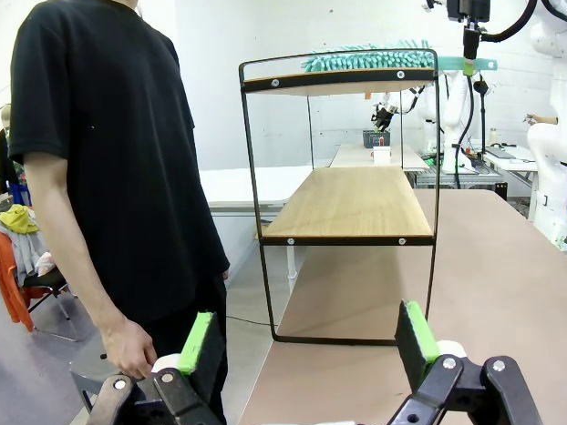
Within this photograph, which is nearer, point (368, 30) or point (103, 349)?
point (103, 349)

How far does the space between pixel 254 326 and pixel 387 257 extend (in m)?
1.385

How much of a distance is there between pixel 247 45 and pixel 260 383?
3.208 m

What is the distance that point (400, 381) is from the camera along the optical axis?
1.105 feet

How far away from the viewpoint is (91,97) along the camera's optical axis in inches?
15.92

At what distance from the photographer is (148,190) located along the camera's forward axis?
0.488 m

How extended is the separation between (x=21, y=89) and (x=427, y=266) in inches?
28.78

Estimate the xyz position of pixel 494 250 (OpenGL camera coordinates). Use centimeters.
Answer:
(45.5, -8.1, -60.9)

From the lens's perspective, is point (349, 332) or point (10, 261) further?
point (10, 261)

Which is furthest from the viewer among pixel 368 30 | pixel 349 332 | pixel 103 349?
pixel 368 30

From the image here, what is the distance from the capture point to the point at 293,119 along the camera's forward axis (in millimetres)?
3481

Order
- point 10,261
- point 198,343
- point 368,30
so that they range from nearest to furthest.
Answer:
point 198,343
point 10,261
point 368,30

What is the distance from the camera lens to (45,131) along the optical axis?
1.123 ft

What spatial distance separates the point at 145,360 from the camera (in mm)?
433

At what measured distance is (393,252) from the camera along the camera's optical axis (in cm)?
65.6

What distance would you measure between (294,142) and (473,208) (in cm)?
283.7

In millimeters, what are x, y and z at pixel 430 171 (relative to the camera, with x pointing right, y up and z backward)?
(873, 245, -1819)

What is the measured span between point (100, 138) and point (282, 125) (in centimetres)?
322.0

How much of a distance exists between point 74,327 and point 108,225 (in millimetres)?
1812

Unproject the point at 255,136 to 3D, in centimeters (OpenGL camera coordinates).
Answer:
(-28.3, 77.2, -330.5)

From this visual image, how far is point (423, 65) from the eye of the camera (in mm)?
287

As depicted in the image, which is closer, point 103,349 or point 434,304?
point 434,304

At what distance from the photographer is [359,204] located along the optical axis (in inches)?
18.35
